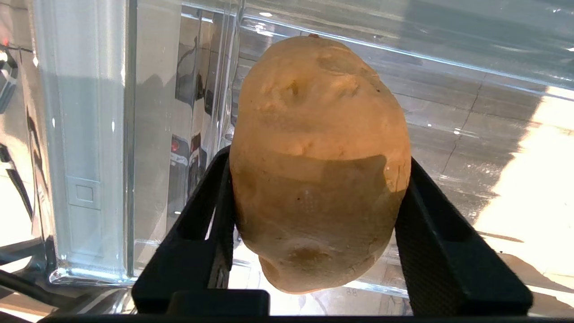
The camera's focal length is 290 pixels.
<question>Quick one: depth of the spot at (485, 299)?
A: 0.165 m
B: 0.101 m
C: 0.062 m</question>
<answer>C</answer>
